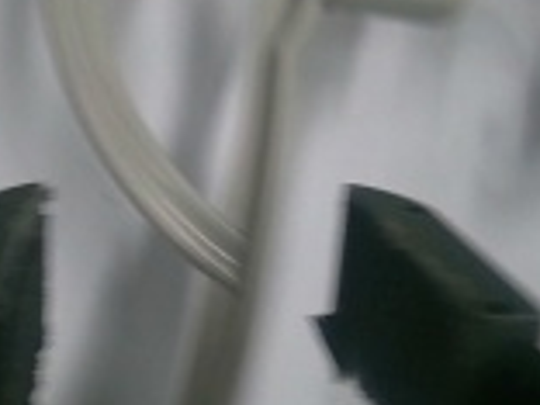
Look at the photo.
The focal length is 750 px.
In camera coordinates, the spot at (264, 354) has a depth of 5.8in.
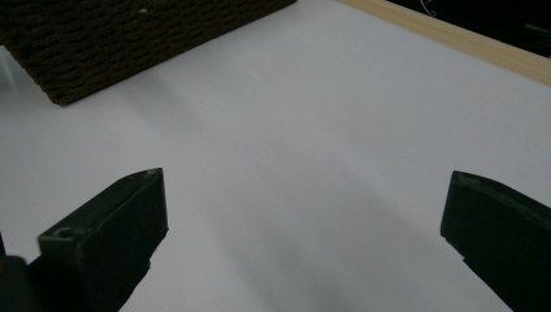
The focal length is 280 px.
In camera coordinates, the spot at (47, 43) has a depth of 11.3in.
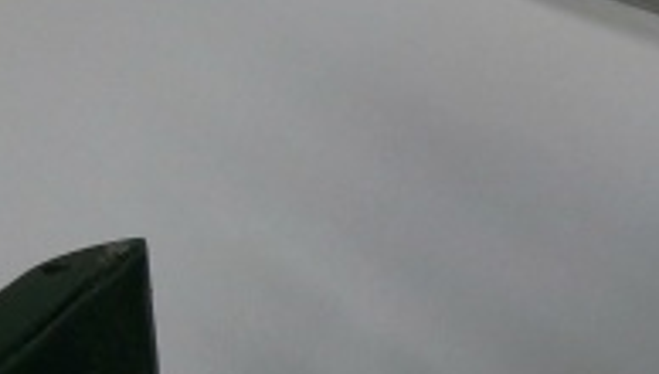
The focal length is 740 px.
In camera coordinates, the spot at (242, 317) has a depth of 5.7in.
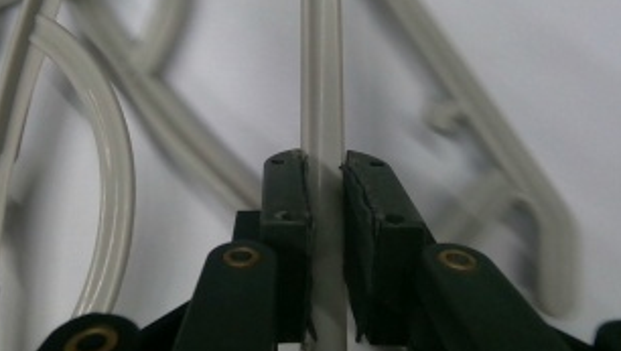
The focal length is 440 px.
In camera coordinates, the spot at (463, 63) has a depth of 5.4in.
